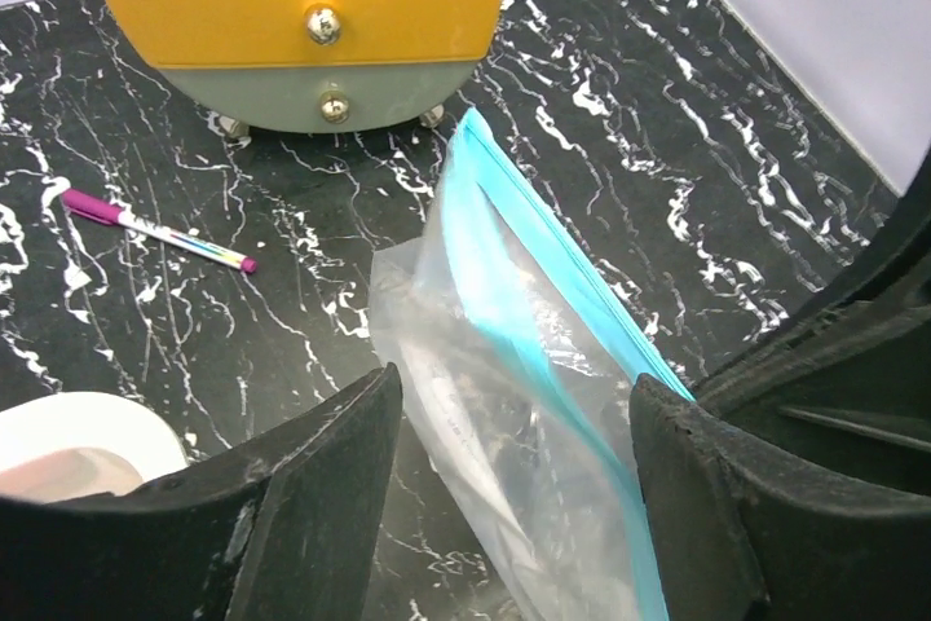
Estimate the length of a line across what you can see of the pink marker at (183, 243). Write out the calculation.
Physical size ≈ 14.5 cm
Opposite edges: (61, 196), (255, 271)
Size in pixels = √((255 − 61)² + (271 − 196)²) = 208 px
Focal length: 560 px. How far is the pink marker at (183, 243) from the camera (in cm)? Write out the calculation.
Depth = focal length × physical size / size in pixels = 560 × 14.5 / 208 = 39.0 cm
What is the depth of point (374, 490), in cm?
12.6
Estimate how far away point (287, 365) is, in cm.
39.0
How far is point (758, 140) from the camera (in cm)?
55.8
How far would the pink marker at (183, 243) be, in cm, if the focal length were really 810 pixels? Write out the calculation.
Depth = focal length × physical size / size in pixels = 810 × 14.5 / 208 = 56.5 cm
